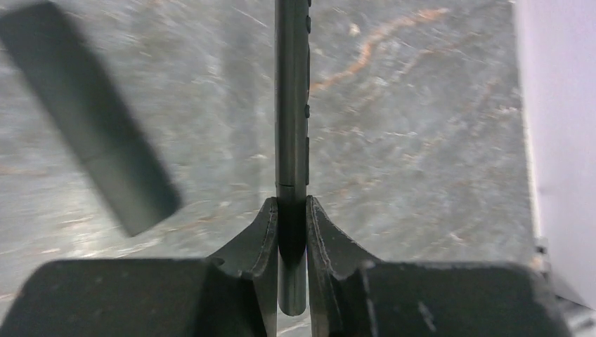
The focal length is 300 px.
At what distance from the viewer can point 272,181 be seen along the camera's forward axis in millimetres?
234

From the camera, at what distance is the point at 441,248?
0.284m

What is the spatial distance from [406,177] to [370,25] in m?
0.135

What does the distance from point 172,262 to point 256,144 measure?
0.199 metres

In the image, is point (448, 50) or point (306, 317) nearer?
point (306, 317)

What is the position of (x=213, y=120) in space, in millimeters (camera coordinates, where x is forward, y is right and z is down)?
(220, -60, -35)

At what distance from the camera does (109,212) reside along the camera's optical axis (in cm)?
20.1

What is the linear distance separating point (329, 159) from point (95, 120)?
0.543ft

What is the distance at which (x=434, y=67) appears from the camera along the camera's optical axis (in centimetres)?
27.8

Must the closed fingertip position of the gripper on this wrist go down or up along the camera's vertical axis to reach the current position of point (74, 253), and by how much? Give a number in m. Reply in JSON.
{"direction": "down", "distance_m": 0.037}

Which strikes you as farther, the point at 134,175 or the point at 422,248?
the point at 422,248

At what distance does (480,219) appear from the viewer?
0.979ft

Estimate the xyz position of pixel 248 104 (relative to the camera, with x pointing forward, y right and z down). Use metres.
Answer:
(0.227, -0.036, -0.048)

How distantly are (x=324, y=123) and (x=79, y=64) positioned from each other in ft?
0.559

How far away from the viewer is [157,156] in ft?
0.686

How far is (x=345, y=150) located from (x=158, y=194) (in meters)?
0.145

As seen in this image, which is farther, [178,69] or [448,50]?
[448,50]

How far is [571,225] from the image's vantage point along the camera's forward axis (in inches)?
12.94

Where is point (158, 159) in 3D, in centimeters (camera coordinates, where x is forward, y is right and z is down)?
(20.9, -9.5, -0.6)

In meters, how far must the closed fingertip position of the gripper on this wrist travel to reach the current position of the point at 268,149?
0.091

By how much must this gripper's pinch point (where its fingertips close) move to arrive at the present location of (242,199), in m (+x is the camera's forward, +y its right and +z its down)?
(0.078, -0.039, 0.005)

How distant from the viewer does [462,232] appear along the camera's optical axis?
0.292 metres

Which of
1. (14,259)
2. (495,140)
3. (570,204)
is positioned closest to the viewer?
(14,259)

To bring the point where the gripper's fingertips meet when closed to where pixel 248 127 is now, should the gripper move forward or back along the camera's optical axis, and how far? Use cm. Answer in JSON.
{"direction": "forward", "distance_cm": 7.8}

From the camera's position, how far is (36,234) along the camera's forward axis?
0.620 feet

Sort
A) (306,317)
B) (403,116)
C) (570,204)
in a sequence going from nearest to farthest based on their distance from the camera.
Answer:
(306,317)
(403,116)
(570,204)

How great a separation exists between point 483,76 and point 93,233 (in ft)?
1.171
